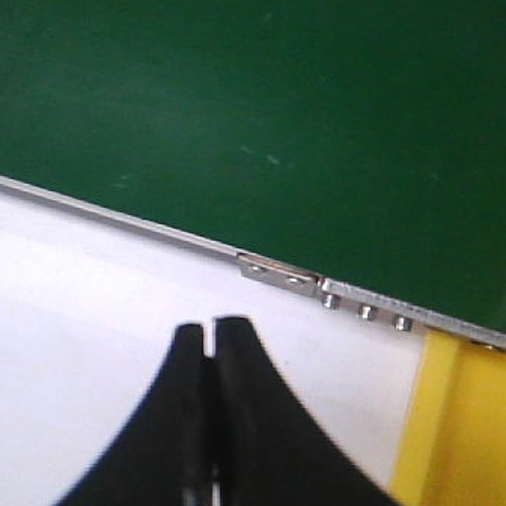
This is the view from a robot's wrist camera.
Relative to where the jaws point in the wrist view, the yellow tray at (484,467) is 160 millimetres down.
The off-center distance of the yellow tray at (484,467) from the gripper centerline is 117 millimetres to the right.
The forward distance from the fingertips along the gripper's axis to the yellow tray at (484,467) is 157 millimetres.
